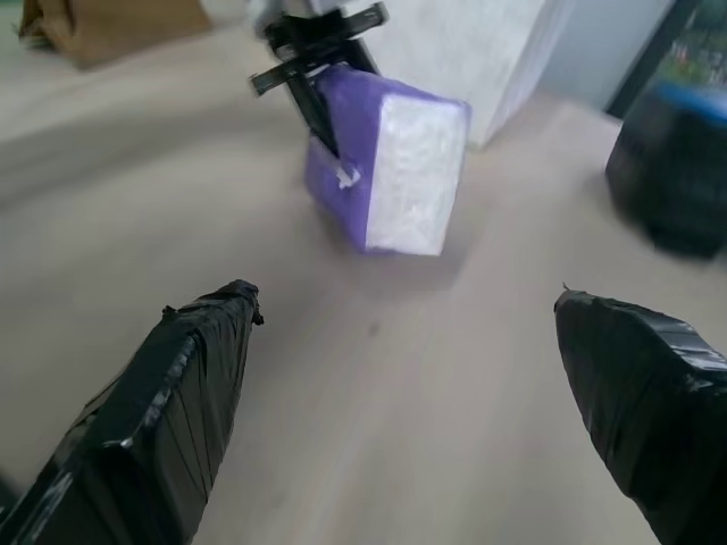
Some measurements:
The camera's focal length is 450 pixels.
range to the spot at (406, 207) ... 27.8 cm.
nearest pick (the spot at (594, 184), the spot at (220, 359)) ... The spot at (220, 359).
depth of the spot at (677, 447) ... 6.3 cm.
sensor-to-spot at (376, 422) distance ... 23.4 cm.
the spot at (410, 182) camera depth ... 27.0 cm.
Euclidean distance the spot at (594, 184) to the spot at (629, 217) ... 6.2 cm.
